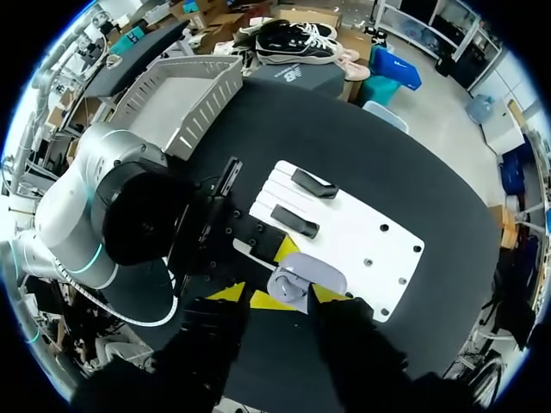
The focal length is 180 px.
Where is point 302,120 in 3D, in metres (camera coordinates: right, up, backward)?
(0.043, 0.177, -0.300)

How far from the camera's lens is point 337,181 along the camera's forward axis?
280 millimetres

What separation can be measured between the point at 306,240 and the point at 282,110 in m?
0.245

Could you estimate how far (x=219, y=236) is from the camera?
0.450 feet

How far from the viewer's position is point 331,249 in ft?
0.861

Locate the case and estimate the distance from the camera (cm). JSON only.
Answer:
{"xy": [308, 277], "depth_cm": 11.0}

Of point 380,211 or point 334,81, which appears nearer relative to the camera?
point 380,211

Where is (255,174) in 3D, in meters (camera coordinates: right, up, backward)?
(-0.040, 0.070, -0.295)

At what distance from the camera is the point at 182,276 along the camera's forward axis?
134mm

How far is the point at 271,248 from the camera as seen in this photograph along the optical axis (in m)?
0.126

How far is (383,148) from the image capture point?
0.279m

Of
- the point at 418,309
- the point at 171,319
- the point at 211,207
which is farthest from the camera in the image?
the point at 171,319

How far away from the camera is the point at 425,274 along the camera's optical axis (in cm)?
24.5

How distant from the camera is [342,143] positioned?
11.32 inches

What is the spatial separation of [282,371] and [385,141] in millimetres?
480

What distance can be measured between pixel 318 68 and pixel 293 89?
286 mm

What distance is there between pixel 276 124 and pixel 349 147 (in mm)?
138

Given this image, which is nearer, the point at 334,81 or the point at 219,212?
the point at 219,212
